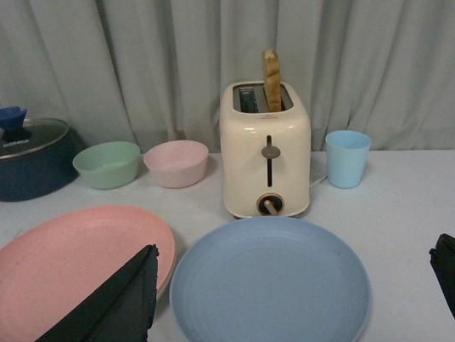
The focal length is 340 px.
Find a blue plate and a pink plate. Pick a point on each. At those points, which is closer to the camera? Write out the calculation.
Blue plate: at (272, 292), depth ≈ 39.7 cm
Pink plate: at (53, 266), depth ≈ 43.7 cm
Compare the depths: 39.7 < 43.7
Closer: blue plate
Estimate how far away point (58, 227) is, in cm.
48.2
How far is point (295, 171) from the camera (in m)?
0.47
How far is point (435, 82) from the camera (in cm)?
61.4
